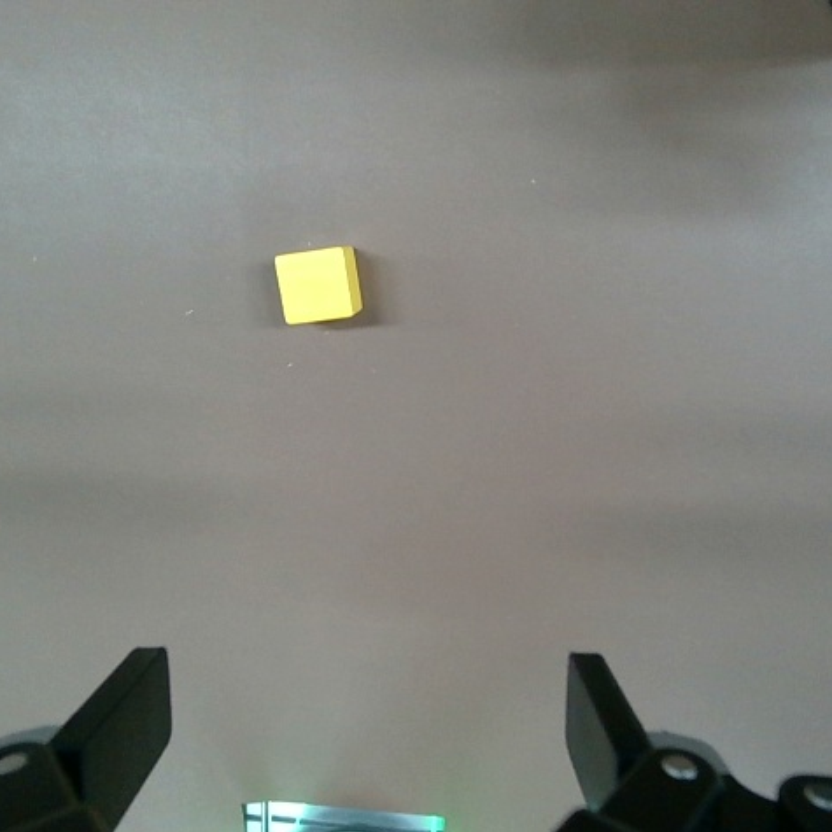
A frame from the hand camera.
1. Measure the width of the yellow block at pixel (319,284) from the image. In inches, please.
Around 2.2 inches across.
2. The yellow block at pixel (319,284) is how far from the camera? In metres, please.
0.474 metres from the camera.
